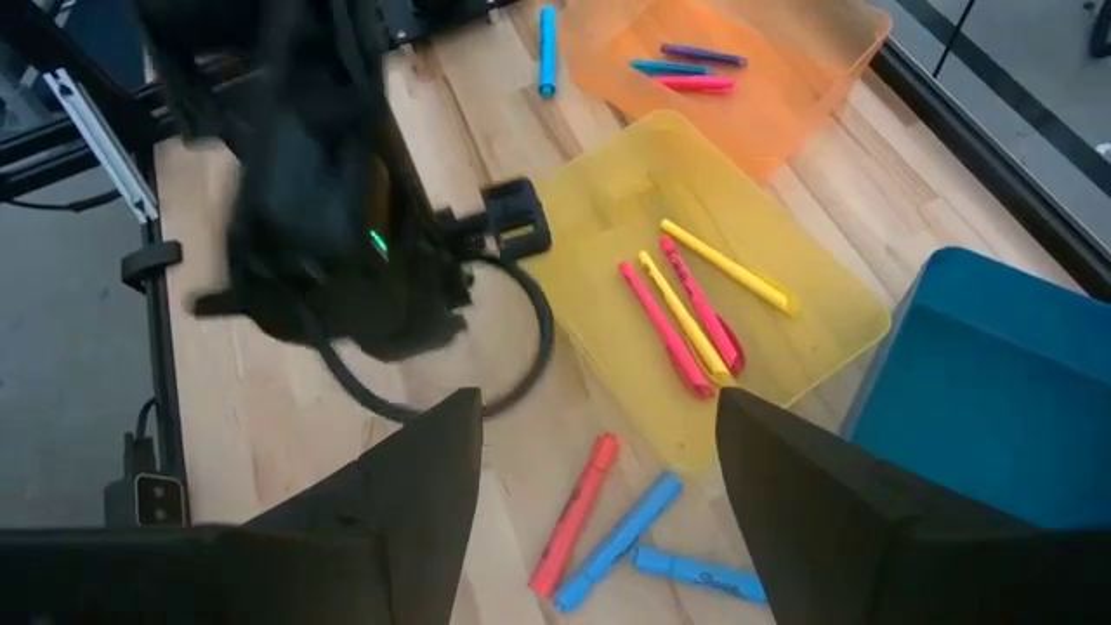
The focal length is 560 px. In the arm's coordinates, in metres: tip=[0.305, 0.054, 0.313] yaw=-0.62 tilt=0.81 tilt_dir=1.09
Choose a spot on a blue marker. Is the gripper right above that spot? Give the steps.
Blue marker: at (657, 497)
Spot straight below the gripper: (633, 533)
Offset right in the image ~ 0.018 m
Offset up in the image ~ 0.024 m
Image right, in the arm's axes = (cos(yaw), sin(yaw)) = (cos(-0.62), sin(-0.62)) = (0.814, -0.581)
Image up, in the arm's axes = (-sin(yaw), cos(yaw)) = (0.581, 0.814)
Move = offset right * image right + offset up * image up = 0.018 * (0.814, -0.581) + 0.024 * (0.581, 0.814) = (0.029, 0.009) m
New position = tip + move = (0.305, 0.054) + (0.029, 0.009) = (0.334, 0.063) m
Distance to move = sqrt(0.029**2 + 0.009**2) = 0.030 m
Lined up (within 0.02 m)? 0.030 >= 0.02, so no
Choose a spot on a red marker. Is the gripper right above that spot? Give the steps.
Red marker: at (587, 486)
Spot straight below the gripper: (633, 533)
Offset right in the image ~ -0.030 m
Offset up in the image ~ 0.032 m
Image right, in the arm's axes = (cos(yaw), sin(yaw)) = (cos(-0.62), sin(-0.62)) = (0.814, -0.581)
Image up, in the arm's axes = (-sin(yaw), cos(yaw)) = (0.581, 0.814)
Move = offset right * image right + offset up * image up = -0.030 * (0.814, -0.581) + 0.032 * (0.581, 0.814) = (-0.006, 0.043) m
New position = tip + move = (0.305, 0.054) + (-0.006, 0.043) = (0.299, 0.097) m
Distance to move = sqrt((-0.006)**2 + 0.043**2) = 0.043 m
Lined up (within 0.02 m)? 0.043 >= 0.02, so no
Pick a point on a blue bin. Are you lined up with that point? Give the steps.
Blue bin: at (981, 407)
Spot straight below the gripper: (633, 533)
Offset right in the image ~ 0.259 m
Offset up in the image ~ 0.086 m
Image right, in the arm's axes = (cos(yaw), sin(yaw)) = (cos(-0.62), sin(-0.62)) = (0.814, -0.581)
Image up, in the arm's axes = (-sin(yaw), cos(yaw)) = (0.581, 0.814)
Move = offset right * image right + offset up * image up = 0.259 * (0.814, -0.581) + 0.086 * (0.581, 0.814) = (0.261, -0.080) m
New position = tip + move = (0.305, 0.054) + (0.261, -0.080) = (0.566, -0.026) m
Distance to move = sqrt(0.261**2 + (-0.080)**2) = 0.273 m
Lined up (within 0.02 m)? 0.273 >= 0.02, so no
